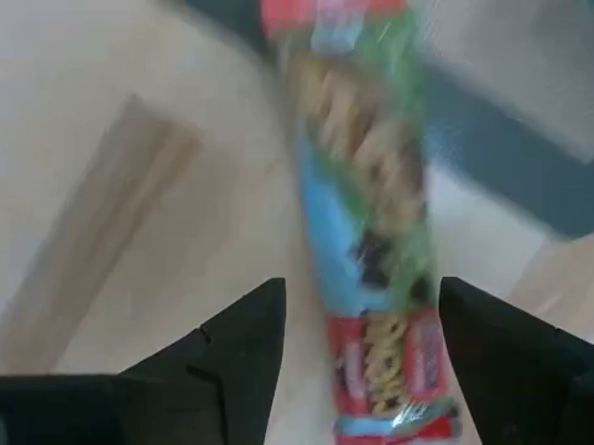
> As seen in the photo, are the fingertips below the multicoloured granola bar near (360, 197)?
yes
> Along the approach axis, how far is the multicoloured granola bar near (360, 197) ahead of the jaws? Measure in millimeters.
9
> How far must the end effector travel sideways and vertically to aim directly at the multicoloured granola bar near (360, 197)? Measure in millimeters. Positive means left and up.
[1, 24]
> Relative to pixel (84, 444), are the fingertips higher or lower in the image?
higher
